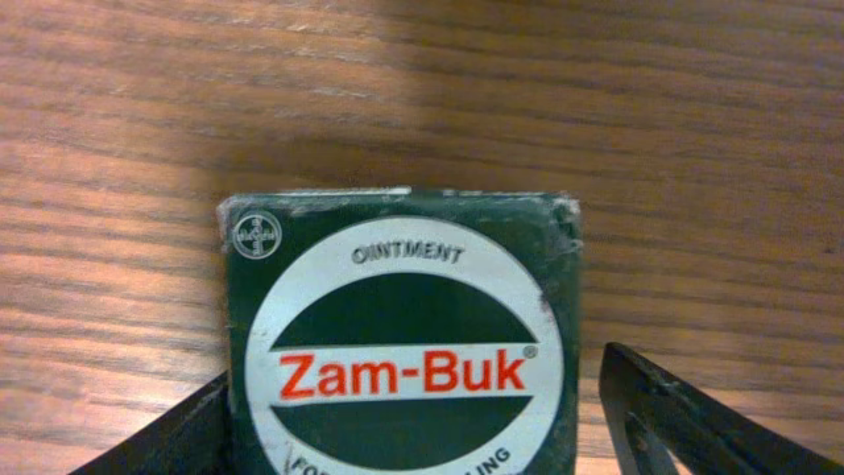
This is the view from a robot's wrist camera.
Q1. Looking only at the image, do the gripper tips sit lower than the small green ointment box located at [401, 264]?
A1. Yes.

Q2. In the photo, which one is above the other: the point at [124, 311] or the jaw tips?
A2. The point at [124, 311].

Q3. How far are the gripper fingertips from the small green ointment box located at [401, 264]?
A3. About 37 millimetres.

